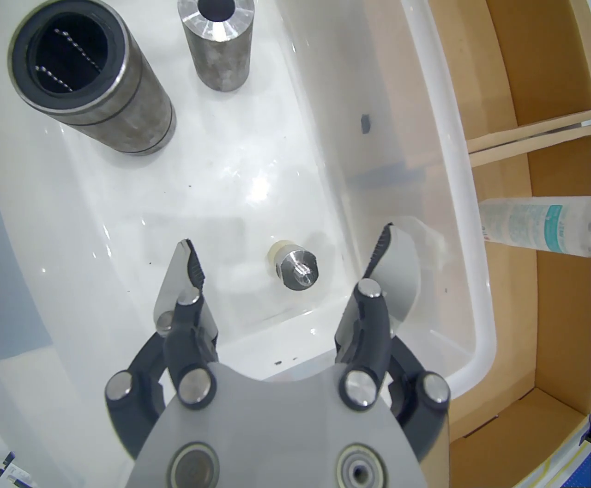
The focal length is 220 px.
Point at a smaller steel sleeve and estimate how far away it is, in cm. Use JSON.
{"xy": [220, 42], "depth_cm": 10.7}
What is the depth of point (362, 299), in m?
0.082
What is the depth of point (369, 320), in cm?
7.5
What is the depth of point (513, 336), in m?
0.230
